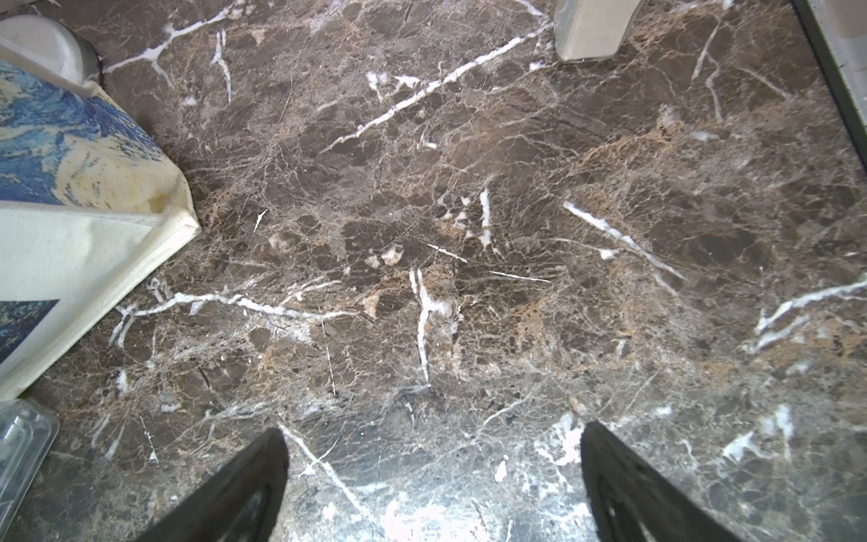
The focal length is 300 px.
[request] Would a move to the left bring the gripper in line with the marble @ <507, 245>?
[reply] no
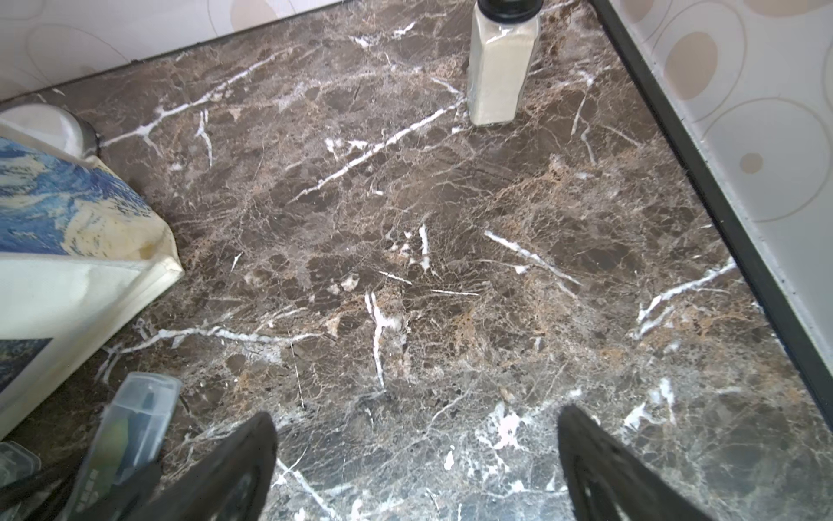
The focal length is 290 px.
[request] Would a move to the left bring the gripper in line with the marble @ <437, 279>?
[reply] no
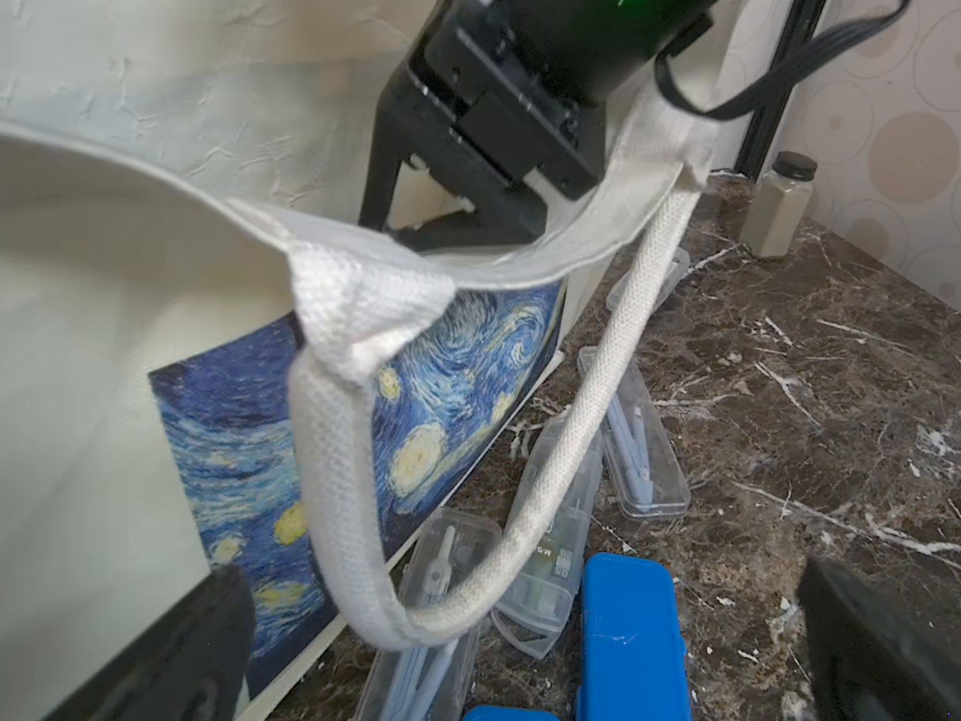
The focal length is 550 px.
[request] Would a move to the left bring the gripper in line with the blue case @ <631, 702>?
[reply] no
